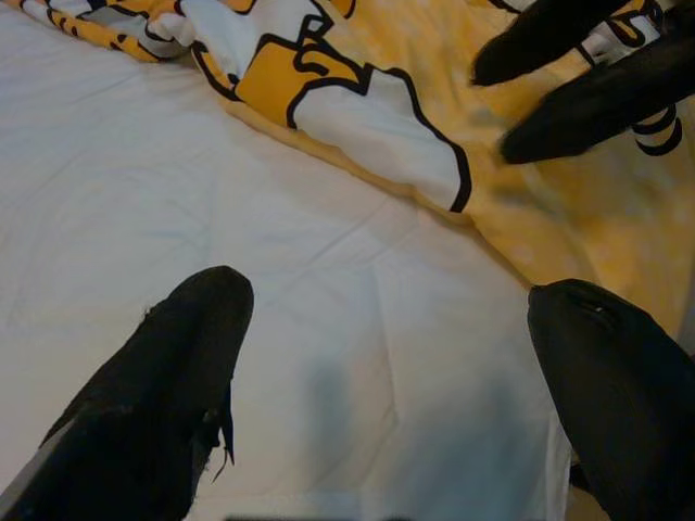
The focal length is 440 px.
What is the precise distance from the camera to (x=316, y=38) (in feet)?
0.901

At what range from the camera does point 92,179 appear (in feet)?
0.986

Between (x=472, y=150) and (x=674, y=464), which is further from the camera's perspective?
(x=472, y=150)

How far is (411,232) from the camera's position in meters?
0.247

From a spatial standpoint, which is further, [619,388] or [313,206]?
[313,206]

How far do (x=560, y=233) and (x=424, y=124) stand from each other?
0.321ft

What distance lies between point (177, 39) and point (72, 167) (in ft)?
0.424

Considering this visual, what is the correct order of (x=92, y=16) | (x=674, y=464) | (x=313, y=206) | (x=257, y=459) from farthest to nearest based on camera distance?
(x=92, y=16) > (x=313, y=206) > (x=257, y=459) > (x=674, y=464)

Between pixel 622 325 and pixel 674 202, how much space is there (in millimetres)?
217

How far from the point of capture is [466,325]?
0.730 feet

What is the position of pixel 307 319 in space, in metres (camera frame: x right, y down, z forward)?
(-0.021, 0.029, 0.228)

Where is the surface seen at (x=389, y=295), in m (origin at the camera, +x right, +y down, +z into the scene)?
(0.020, 0.017, 0.230)

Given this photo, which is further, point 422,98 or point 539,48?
point 422,98

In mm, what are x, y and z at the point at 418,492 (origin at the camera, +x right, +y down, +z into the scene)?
(30, 100, 193)

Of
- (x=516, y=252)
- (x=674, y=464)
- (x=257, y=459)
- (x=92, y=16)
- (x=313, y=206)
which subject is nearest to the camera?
(x=674, y=464)

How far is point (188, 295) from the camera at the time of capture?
83 mm

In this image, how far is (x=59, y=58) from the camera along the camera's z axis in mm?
383

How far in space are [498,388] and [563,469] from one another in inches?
1.80

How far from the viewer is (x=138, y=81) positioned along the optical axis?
0.349 metres

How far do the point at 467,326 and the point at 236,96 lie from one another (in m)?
0.215

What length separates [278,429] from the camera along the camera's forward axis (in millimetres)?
202

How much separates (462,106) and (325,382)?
7.14 inches

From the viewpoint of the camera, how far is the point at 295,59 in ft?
0.893
